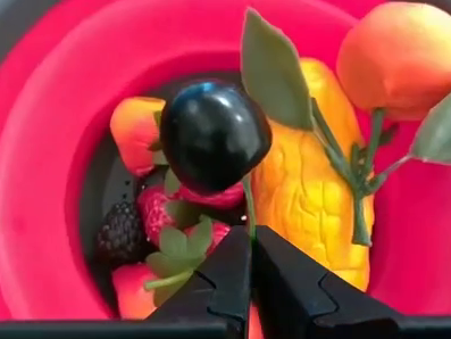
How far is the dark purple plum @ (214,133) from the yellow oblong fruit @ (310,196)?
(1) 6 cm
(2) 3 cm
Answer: 1
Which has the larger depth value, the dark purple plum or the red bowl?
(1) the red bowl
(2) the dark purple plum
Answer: 1
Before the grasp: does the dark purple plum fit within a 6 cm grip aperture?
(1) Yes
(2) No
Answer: 1
